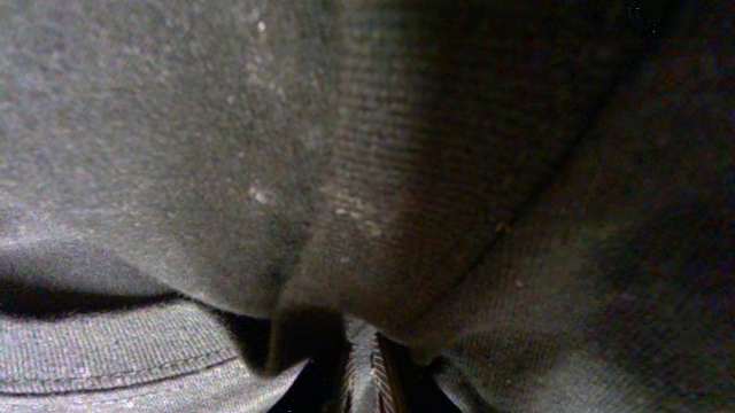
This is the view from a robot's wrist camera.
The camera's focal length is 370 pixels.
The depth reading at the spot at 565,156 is 6.0 centimeters.
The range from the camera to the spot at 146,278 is 9.3 centimeters.
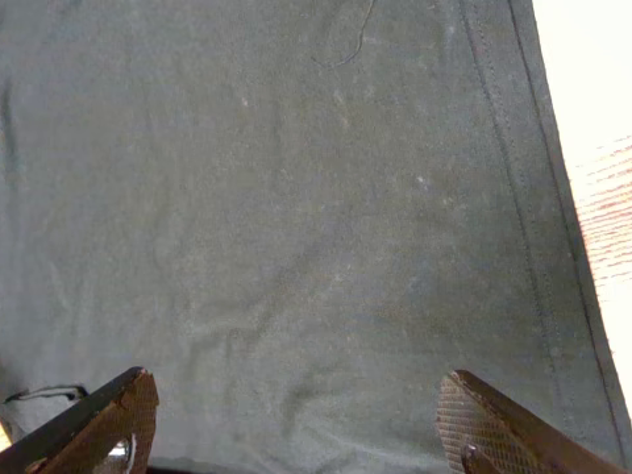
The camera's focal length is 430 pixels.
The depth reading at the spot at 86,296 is 36.2 centimeters.
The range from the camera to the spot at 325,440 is 28.3 centimeters.
